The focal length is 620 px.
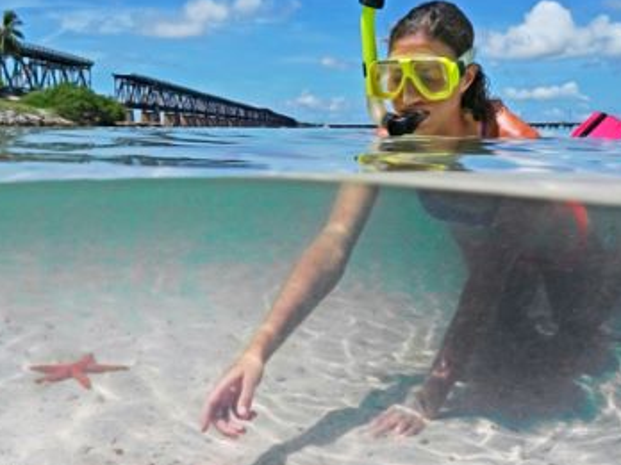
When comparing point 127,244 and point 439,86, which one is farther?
point 127,244

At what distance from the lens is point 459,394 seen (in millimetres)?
5261

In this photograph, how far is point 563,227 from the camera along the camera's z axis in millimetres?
6933

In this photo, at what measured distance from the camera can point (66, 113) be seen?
49.1 meters

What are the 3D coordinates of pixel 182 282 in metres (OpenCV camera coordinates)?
(-2.80, 1.08, 13.23)

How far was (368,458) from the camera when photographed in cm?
426

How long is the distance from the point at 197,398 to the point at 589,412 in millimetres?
3226

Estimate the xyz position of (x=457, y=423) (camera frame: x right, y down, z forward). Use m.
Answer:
(1.07, 1.43, 4.82)

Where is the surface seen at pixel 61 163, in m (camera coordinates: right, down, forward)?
(-3.27, -0.91, 7.85)

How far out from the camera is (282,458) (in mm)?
4243

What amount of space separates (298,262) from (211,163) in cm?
489

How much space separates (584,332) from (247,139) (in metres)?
7.27

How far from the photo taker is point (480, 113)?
5.20 meters

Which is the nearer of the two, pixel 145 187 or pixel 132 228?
pixel 145 187

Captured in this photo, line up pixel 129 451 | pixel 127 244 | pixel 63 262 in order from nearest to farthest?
pixel 129 451
pixel 63 262
pixel 127 244

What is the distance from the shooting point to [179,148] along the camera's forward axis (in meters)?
9.42

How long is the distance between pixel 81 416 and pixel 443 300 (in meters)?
8.03

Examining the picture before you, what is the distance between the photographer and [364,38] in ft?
14.9

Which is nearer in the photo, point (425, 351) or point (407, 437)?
point (407, 437)

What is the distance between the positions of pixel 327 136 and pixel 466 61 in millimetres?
7757

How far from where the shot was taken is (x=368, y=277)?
48.4 ft

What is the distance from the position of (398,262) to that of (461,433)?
18038 millimetres

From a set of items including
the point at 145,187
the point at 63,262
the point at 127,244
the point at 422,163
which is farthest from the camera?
the point at 127,244
